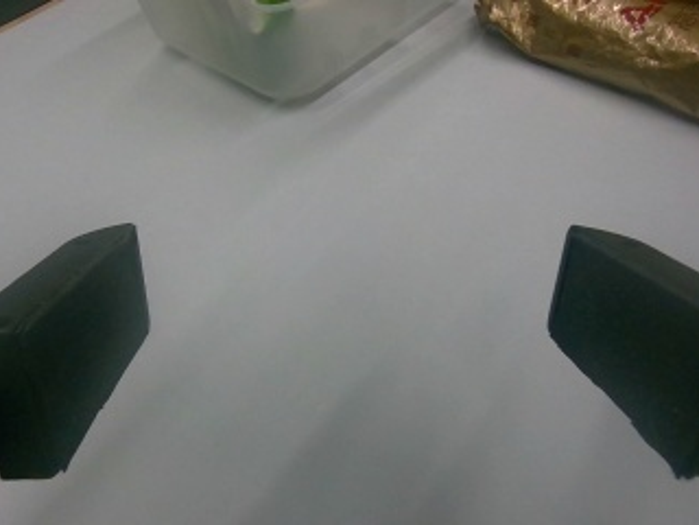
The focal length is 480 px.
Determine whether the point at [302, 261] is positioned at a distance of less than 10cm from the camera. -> no
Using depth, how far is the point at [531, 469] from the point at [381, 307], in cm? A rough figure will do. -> My estimate is 6cm.
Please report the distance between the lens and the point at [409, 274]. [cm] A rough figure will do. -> Maybe 17cm.
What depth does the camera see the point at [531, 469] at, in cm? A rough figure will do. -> I'd say 13cm.
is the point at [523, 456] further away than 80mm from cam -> yes
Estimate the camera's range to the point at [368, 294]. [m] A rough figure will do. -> Approximately 0.16m.
